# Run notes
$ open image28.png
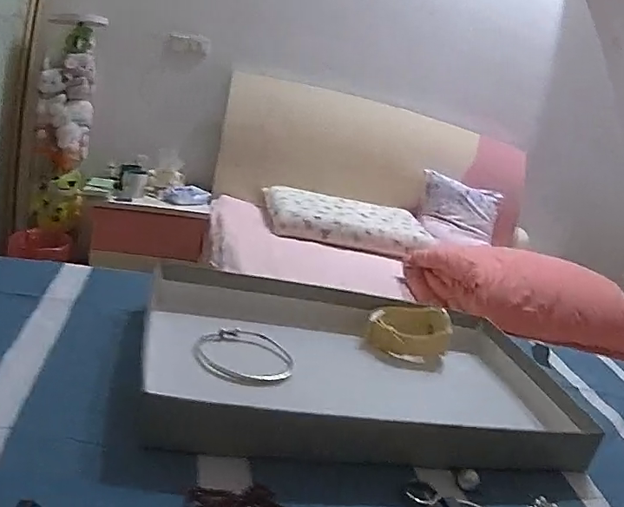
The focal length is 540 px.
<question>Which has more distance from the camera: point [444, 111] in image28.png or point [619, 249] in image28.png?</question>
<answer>point [619, 249] in image28.png</answer>
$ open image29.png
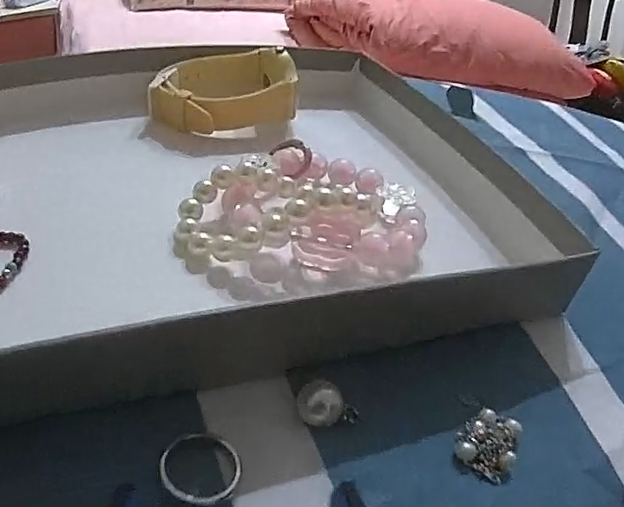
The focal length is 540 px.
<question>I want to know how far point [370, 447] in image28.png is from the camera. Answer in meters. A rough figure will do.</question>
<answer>0.3</answer>
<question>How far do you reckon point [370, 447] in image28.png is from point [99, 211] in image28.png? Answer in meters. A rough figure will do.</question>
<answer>1.9</answer>
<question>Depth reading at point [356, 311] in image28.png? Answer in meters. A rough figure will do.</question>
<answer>0.5</answer>
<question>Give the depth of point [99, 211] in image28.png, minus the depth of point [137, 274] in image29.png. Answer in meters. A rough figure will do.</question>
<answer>1.7</answer>
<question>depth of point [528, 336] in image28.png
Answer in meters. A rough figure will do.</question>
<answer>1.3</answer>
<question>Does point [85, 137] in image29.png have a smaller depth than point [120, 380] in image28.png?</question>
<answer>yes</answer>
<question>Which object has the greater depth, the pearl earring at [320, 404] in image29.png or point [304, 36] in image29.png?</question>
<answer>point [304, 36] in image29.png</answer>
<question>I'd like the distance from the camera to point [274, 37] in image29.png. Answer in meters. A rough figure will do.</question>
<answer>1.4</answer>
